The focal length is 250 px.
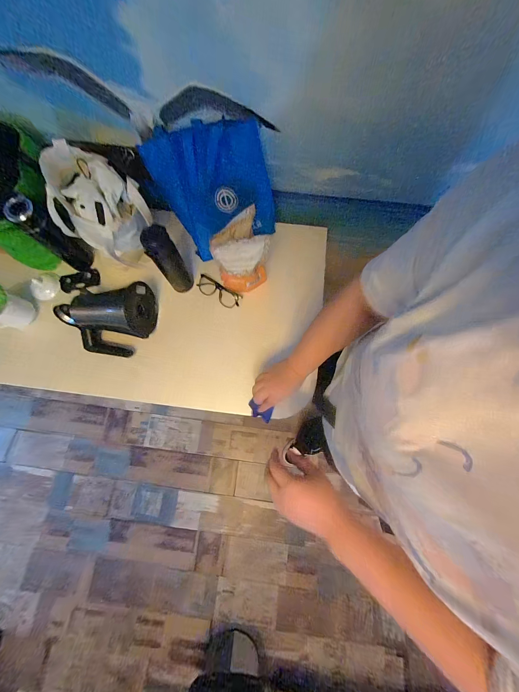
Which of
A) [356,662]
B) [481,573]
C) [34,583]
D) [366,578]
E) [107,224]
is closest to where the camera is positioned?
[481,573]

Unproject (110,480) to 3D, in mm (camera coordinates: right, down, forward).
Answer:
(-751, 679, 1257)

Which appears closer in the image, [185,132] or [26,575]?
[185,132]

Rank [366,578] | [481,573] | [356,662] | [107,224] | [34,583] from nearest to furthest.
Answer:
[481,573] < [366,578] < [107,224] < [356,662] < [34,583]

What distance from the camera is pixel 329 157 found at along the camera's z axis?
0.640 meters

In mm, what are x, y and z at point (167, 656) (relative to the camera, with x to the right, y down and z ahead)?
(-393, 1327, 1064)

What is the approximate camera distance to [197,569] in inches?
45.48

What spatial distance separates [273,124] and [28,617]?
208.4cm

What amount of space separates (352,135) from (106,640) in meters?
2.042

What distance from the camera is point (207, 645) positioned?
3.489 feet

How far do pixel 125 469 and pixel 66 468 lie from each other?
0.966ft

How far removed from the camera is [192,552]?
3.870ft

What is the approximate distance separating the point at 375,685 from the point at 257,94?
1.944m

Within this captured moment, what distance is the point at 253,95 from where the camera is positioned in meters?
0.497

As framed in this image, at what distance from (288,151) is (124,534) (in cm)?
167.5

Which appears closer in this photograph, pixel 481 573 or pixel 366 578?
pixel 481 573

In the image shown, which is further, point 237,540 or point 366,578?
point 237,540

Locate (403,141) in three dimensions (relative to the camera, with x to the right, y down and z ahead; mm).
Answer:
(340, -484, 588)

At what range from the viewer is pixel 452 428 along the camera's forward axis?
0.202 metres

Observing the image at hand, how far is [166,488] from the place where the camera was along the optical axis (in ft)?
4.065

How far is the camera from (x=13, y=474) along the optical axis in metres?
1.241

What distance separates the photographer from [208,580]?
3.734 feet

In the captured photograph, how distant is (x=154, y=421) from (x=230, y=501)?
56.7cm
